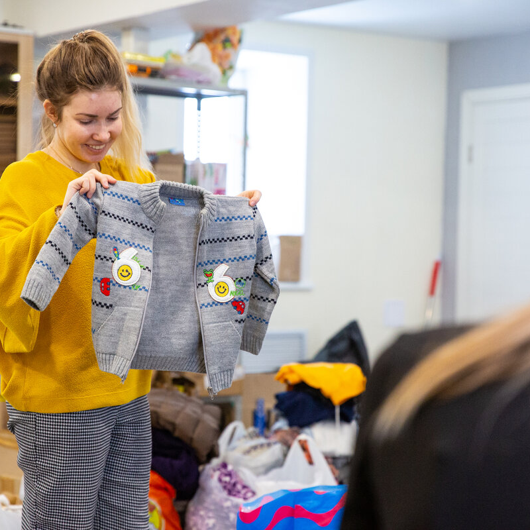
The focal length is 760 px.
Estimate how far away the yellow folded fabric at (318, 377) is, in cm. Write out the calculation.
Edge pixels: (275, 379), (366, 383)
True size ≈ 36.4 cm
Apparent size = √((366 − 275)² + (383 − 379)²) = 91 px
Distance = focal length × true size ÷ apparent size = 760 × 36.4 ÷ 91 = 304.0 cm
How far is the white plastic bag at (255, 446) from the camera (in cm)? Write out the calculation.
Edge pixels: (220, 434), (282, 465)
True size ≈ 25.2 cm
Apparent size = √((282 − 220)² + (465 − 434)²) = 69 px
Distance = focal length × true size ÷ apparent size = 760 × 25.2 ÷ 69 = 277.6 cm
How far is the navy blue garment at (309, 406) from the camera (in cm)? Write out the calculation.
Edge pixels: (275, 405), (352, 417)
True size ≈ 31.6 cm
Apparent size = √((352 − 275)² + (417 − 405)²) = 78 px
Distance = focal length × true size ÷ apparent size = 760 × 31.6 ÷ 78 = 307.9 cm
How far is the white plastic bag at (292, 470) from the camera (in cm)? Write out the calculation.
Edge pixels: (251, 485), (333, 474)
True size ≈ 29.2 cm
Apparent size = √((333 − 251)² + (485 − 474)²) = 83 px
Distance = focal length × true size ÷ apparent size = 760 × 29.2 ÷ 83 = 267.4 cm
